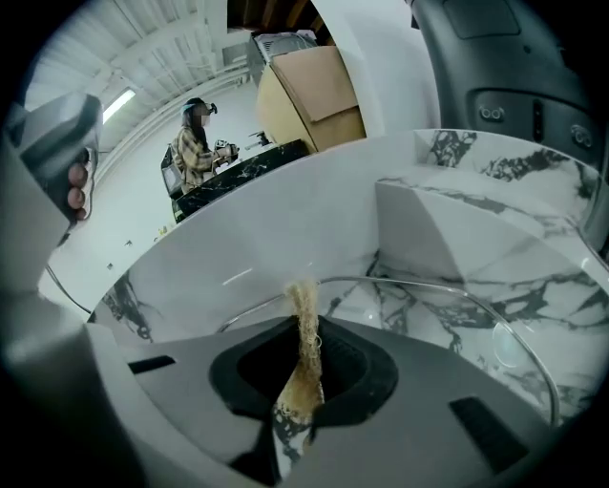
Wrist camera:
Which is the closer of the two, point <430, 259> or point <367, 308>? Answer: point <430, 259>
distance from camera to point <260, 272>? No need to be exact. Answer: The depth is 122 mm.
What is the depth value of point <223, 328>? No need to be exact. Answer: I'd estimate 134 mm.
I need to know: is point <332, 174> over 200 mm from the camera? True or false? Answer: false
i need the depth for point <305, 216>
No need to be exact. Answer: I'd estimate 115 mm.
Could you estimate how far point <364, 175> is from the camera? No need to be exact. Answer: 117 mm from the camera.
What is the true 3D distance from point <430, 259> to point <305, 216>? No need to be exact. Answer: It's about 118 mm.
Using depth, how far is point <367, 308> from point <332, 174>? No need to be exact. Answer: I'd say 153 mm.
